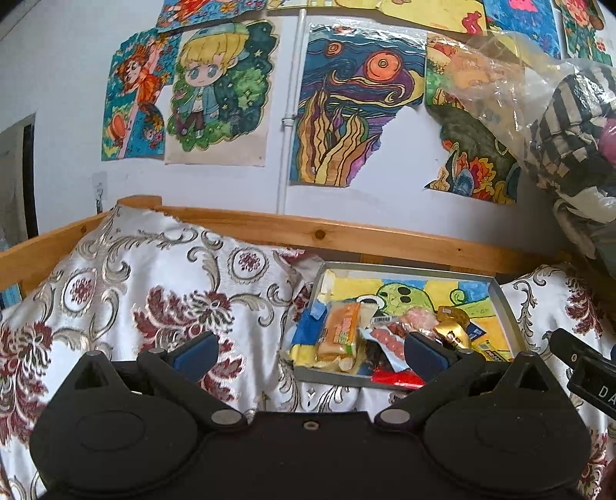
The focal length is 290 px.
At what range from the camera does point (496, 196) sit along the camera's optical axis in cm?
54.5

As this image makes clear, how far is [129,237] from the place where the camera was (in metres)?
0.372

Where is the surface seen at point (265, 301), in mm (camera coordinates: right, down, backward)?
(-70, 56, -431)

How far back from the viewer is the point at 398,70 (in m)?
0.485

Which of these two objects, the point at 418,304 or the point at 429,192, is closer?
the point at 418,304

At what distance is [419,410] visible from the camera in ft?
0.202

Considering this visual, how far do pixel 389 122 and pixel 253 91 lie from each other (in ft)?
0.973

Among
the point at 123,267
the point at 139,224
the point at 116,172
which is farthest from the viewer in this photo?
the point at 116,172

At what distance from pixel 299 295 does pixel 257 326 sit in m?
0.124

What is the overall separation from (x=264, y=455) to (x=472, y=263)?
0.594 m

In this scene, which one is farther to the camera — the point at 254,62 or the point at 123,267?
the point at 254,62

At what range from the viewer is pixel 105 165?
626 mm

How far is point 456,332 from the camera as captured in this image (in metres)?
0.370

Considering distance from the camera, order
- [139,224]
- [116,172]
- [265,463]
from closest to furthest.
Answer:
[265,463]
[139,224]
[116,172]

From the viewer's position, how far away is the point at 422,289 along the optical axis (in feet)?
1.708

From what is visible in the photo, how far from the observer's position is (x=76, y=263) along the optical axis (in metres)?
0.330

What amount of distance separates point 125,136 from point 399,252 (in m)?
0.738

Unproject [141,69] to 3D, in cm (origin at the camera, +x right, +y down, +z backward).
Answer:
(-44.8, -51.3, -52.7)

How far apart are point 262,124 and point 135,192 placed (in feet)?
1.259

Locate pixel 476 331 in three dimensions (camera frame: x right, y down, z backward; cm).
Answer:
(26.7, 10.9, -40.6)

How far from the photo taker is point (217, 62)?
0.514 m

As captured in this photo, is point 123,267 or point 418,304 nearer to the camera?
point 123,267

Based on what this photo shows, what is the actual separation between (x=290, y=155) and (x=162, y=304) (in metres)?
0.398
